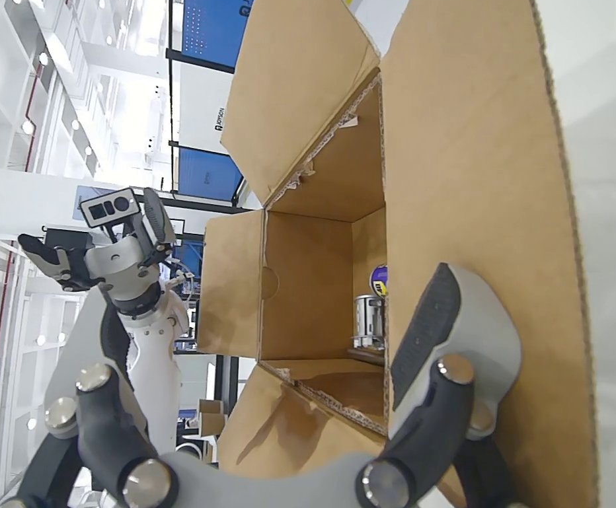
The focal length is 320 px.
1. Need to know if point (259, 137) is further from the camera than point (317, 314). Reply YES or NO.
NO
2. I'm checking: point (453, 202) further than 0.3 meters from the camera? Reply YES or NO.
NO
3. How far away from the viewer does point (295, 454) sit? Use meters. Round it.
0.23
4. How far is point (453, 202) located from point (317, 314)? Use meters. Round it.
0.38
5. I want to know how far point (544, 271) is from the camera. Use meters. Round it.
0.09
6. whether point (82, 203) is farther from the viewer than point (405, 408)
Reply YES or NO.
YES
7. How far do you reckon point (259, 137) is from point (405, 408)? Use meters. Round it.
0.35
